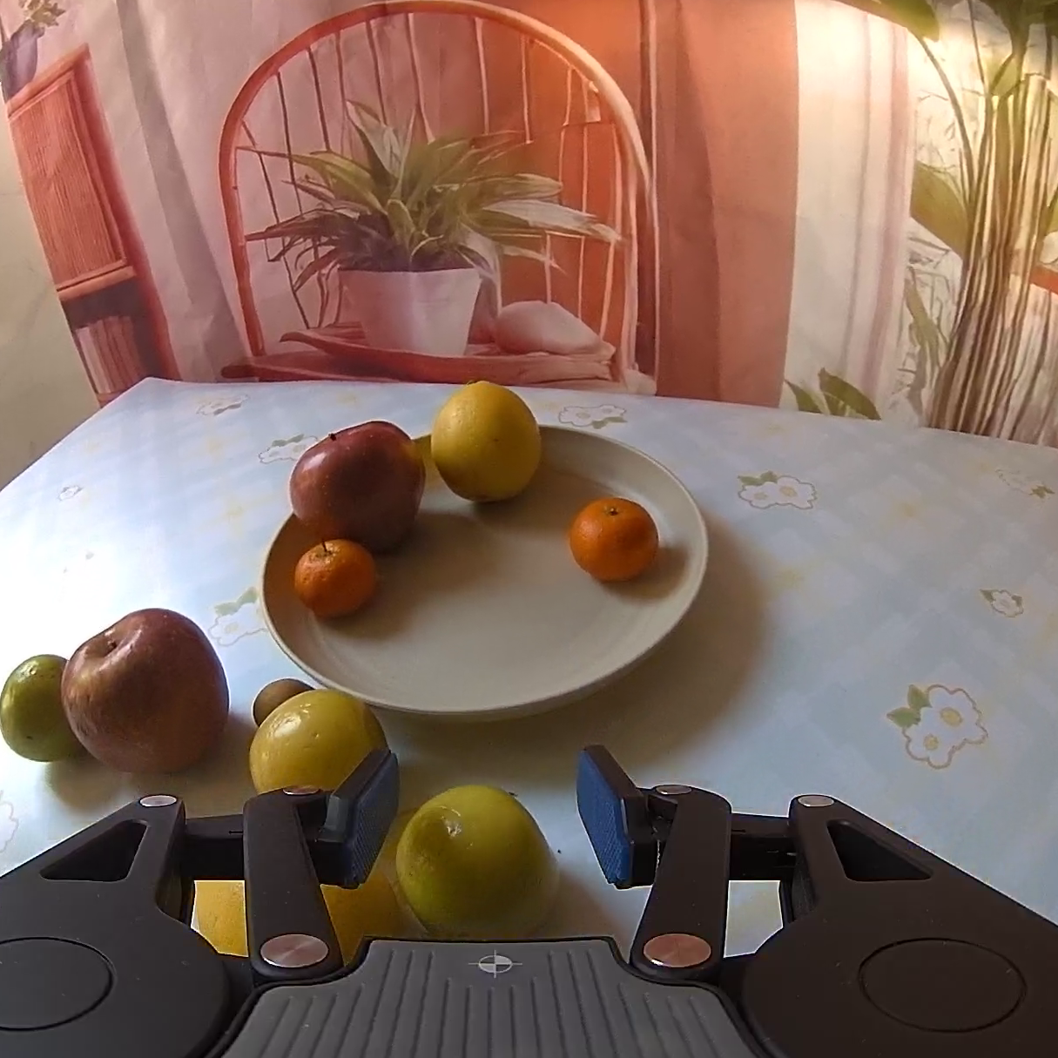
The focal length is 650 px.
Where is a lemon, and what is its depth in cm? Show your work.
Position in the image: (488, 440)
Edges: (460, 496), (512, 392)
Apparent size = sqrt((512 - 460)^2 + (496 - 392)^2) = 116 px
True size ≈ 5.8 cm
Distance = focal length * true size / apparent size = 650 * 5.8 / 116 = 32.5 cm
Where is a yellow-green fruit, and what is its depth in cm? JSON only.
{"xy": [475, 858], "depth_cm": 15.5}
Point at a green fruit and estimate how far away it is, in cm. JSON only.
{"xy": [30, 707], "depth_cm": 22.0}
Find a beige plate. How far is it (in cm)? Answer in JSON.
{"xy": [492, 644], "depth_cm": 26.4}
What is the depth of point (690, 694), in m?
0.24
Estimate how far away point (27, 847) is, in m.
0.21
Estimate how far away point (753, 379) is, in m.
0.50
